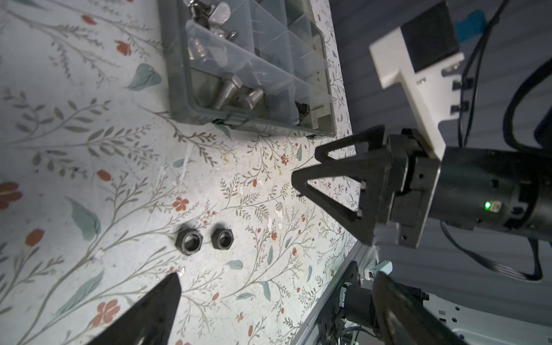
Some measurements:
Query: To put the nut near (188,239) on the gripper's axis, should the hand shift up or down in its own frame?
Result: It's down in the gripper's frame.
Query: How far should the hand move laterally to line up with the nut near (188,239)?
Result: That's 8.1 cm left.
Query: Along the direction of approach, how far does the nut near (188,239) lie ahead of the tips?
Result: Something like 7.7 cm.
